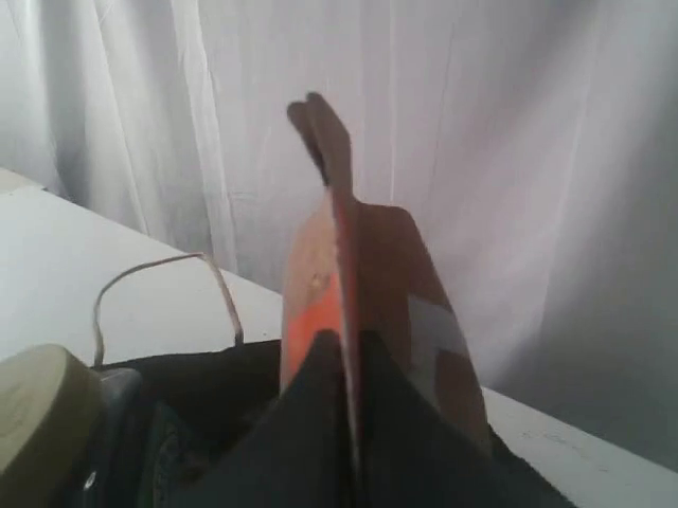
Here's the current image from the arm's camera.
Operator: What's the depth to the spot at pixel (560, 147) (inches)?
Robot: Approx. 21.2 in.
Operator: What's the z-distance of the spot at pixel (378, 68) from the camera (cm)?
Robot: Approx. 62.0 cm.
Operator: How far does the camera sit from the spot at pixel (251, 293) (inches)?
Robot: Approx. 30.2 in.
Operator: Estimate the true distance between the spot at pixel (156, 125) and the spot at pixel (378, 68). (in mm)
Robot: Approx. 484 mm.
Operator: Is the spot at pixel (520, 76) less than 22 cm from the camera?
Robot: No.
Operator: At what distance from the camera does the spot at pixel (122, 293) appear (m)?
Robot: Approx. 0.762 m.
